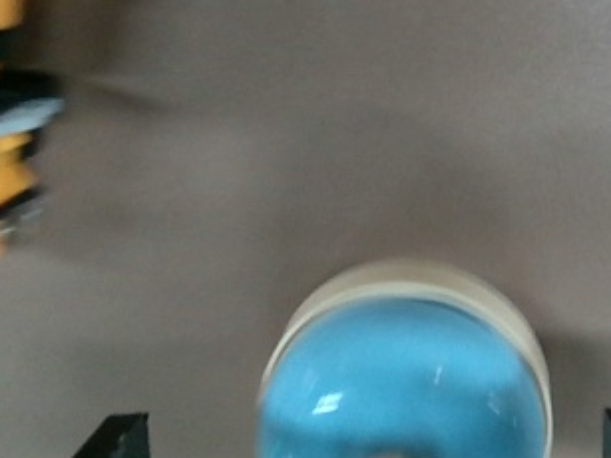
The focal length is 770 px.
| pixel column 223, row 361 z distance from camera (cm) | 18.9 |
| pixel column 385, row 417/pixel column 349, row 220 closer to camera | pixel column 385, row 417 |
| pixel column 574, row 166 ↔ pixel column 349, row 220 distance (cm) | 5.0 |
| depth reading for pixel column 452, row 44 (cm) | 15.2 |
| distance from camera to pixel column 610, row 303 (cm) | 16.2 |
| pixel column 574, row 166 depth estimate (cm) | 15.4 |
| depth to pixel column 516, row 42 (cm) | 14.9 |
